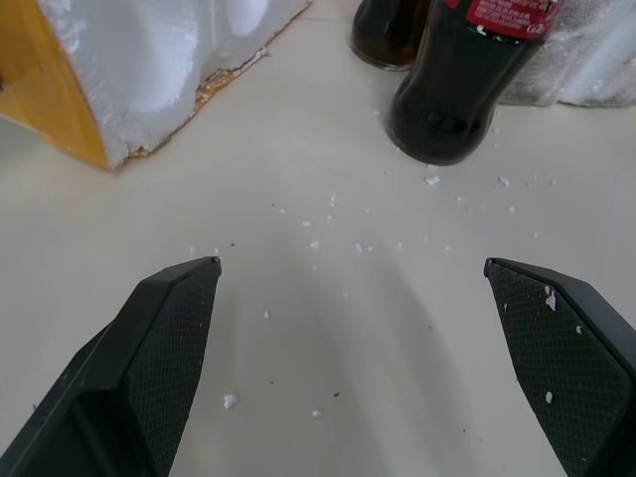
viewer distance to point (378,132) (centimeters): 23.7
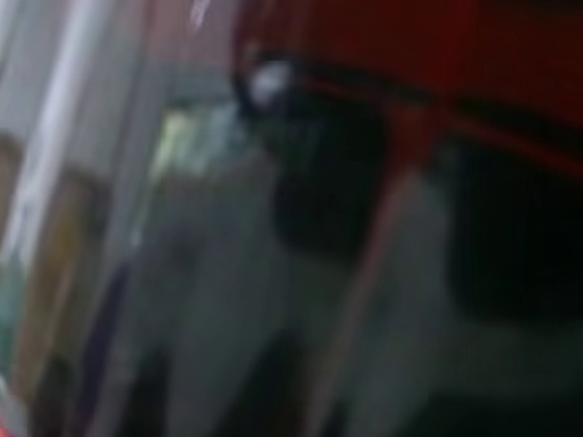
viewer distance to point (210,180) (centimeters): 4.8
